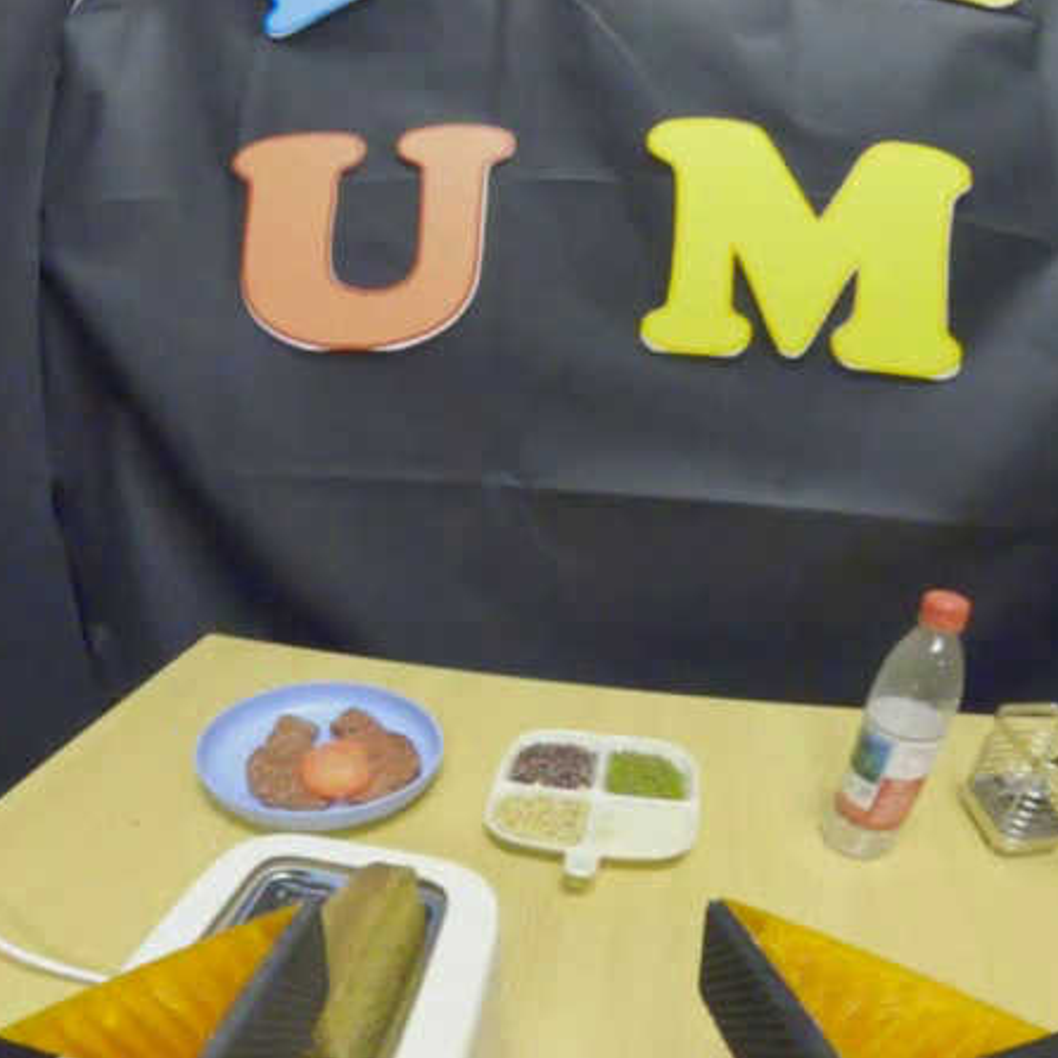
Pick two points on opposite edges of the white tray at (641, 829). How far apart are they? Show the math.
True size ≈ 15.9 cm
Edge pixels: (490, 793), (697, 821)
Size in the image = √((697 − 490)² + (821 − 793)²) = 209 px
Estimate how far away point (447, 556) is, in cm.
85.8
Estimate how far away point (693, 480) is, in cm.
81.6
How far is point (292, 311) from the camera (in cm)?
76.6
